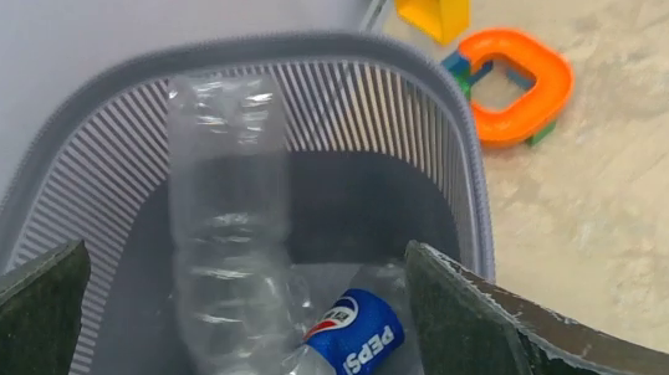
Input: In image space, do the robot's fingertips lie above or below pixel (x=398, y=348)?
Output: above
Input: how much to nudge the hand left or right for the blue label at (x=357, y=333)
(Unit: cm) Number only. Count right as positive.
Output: +6.9
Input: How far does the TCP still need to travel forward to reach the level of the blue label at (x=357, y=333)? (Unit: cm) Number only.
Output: 8.9
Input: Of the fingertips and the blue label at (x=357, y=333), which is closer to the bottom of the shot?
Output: the blue label at (x=357, y=333)
